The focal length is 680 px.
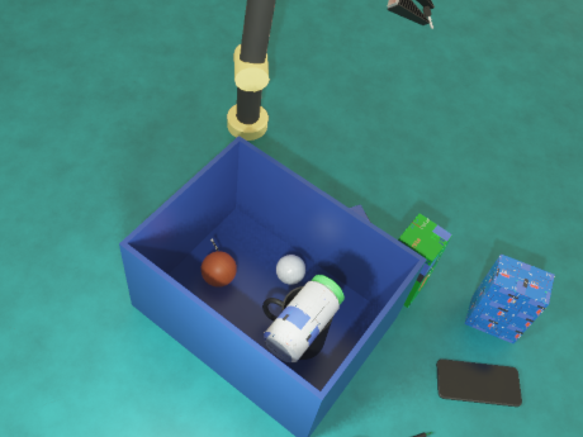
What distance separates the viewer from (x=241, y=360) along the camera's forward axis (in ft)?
3.568

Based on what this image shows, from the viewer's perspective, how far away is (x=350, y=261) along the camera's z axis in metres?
1.266

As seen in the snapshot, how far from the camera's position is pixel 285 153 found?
59.20 inches

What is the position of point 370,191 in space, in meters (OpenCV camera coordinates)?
(0.170, -0.057, 1.469)

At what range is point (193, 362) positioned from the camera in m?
1.223

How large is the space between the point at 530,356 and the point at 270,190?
22.70 inches

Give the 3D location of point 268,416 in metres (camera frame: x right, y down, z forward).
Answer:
(-0.040, 0.338, 1.185)

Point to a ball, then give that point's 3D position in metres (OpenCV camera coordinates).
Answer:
[290,269], at (-0.001, 0.095, 1.282)

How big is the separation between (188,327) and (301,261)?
10.32 inches

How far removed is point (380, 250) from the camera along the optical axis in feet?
3.867

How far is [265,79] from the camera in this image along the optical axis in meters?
1.363

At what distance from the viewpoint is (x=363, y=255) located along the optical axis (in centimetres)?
122.5

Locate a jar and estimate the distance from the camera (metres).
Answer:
(303, 318), 1.088 metres

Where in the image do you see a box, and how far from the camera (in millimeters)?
(510, 299), 1197 millimeters

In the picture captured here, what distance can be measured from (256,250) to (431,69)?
69.5 centimetres

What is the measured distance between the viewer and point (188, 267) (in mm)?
1322

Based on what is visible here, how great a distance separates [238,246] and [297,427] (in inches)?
15.04
